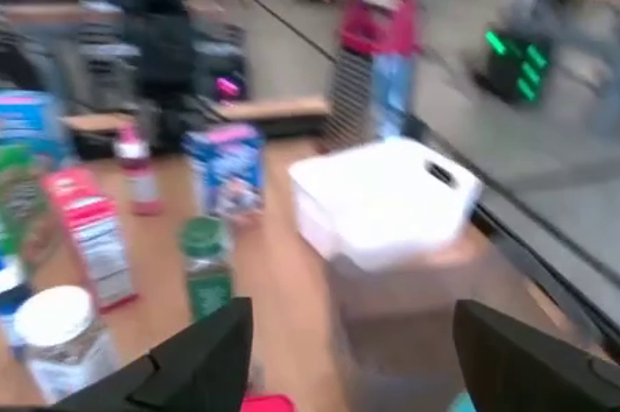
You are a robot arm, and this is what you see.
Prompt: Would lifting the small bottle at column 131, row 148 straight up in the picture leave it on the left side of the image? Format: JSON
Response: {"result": "yes"}

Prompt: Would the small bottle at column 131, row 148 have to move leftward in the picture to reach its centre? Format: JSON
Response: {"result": "no"}

